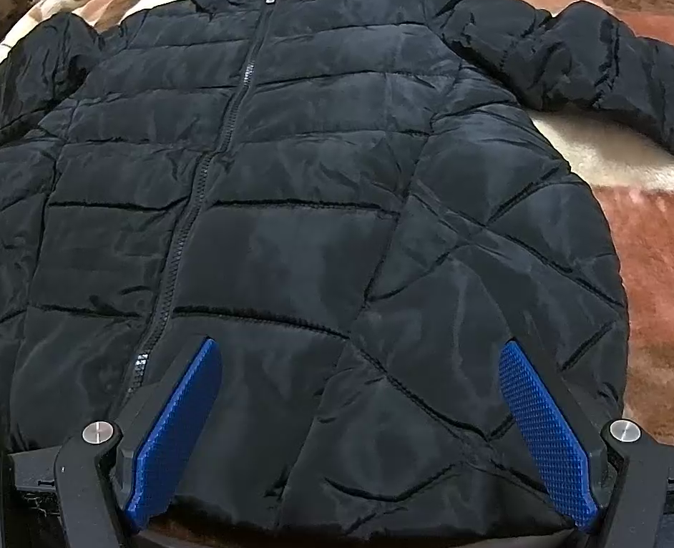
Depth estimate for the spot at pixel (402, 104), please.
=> 31.0 centimetres
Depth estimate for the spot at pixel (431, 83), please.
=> 32.4 centimetres
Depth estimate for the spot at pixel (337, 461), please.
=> 17.4 centimetres
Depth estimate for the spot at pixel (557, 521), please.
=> 14.2 centimetres
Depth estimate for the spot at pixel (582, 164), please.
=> 30.5 centimetres
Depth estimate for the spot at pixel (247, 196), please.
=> 27.3 centimetres
